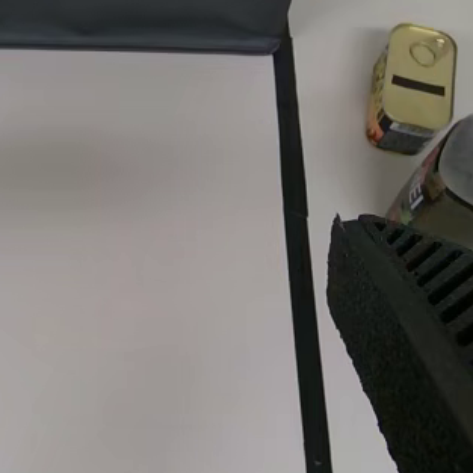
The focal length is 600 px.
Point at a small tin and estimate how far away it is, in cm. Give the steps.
Pixel: (414, 74)
Edge pixels: (405, 153), (421, 26)
Span in pixels = √((421 - 405)² + (153 - 26)²) = 128 px
Physical span ≈ 10.7 cm
Depth = focal length · physical span / span in pixels = 600 · 10.7 / 128 = 50.2 cm
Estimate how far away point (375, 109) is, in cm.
48.2
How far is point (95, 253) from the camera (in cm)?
45.7
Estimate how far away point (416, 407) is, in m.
0.077
